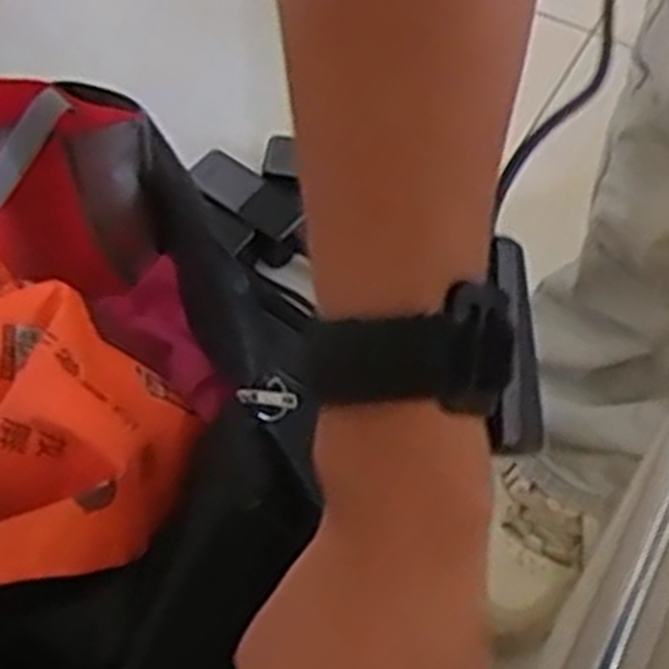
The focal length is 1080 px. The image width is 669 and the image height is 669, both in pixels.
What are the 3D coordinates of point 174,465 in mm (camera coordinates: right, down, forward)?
(-99, 81, 665)

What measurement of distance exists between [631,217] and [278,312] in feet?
0.905

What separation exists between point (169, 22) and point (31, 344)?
106.9 centimetres

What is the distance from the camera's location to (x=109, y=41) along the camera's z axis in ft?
4.978

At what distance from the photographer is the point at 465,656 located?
30.7 cm

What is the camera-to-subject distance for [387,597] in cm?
30.1

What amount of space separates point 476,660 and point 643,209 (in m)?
0.437

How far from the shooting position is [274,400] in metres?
0.741

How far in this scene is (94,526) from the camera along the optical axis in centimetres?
59.9

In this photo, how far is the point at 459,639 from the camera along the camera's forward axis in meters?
0.305

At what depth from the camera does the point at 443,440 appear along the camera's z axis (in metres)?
0.296

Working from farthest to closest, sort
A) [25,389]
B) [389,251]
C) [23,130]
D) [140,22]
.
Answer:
1. [140,22]
2. [23,130]
3. [25,389]
4. [389,251]

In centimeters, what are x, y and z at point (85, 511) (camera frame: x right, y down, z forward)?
(-14.0, 10.0, 60.2)

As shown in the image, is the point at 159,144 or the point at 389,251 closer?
the point at 389,251

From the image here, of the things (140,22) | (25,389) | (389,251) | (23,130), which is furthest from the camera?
(140,22)

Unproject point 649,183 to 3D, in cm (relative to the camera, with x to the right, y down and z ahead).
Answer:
(19.1, -9.1, 67.1)

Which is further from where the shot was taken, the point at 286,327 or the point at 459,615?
the point at 286,327

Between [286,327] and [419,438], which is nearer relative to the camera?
[419,438]

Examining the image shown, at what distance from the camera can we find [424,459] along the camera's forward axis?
0.966ft

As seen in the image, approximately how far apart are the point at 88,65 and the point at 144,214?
78.2cm

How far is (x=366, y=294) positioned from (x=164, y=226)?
543mm

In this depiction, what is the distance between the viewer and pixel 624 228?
694 millimetres

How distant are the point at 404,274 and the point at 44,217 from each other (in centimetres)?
56.1
